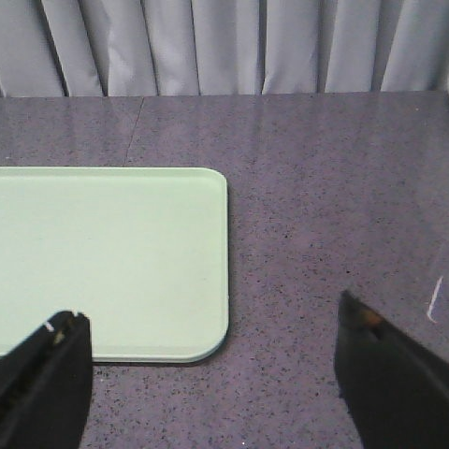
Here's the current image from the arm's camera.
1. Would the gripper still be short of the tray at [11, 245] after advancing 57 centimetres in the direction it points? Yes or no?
no
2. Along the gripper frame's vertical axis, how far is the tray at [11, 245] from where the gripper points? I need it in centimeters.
11.8 centimetres down
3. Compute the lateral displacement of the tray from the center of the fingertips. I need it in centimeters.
19.1 centimetres left
